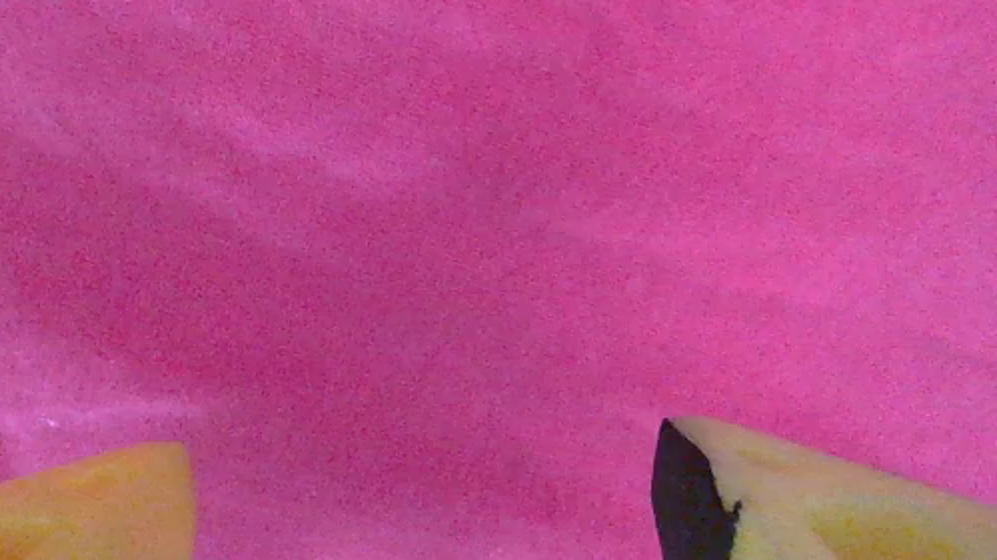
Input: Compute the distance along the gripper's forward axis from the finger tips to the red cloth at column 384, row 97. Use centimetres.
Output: 4.0 cm
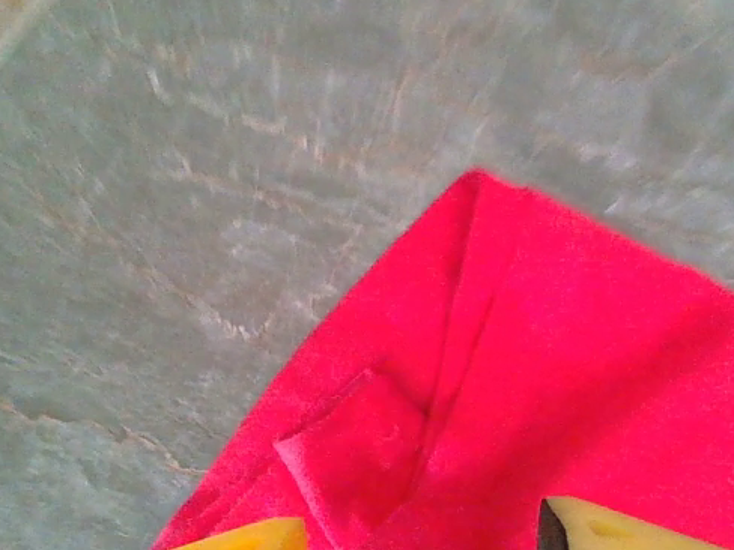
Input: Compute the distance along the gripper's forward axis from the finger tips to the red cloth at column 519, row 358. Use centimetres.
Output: 8.4 cm
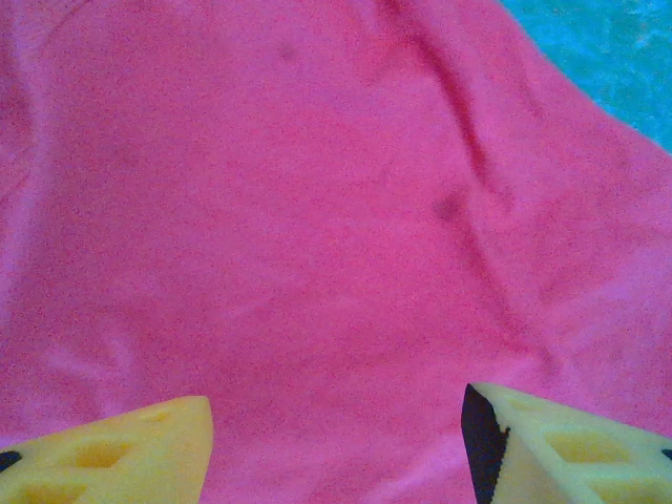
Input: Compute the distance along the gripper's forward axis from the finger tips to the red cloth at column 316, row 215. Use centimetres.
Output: 11.7 cm
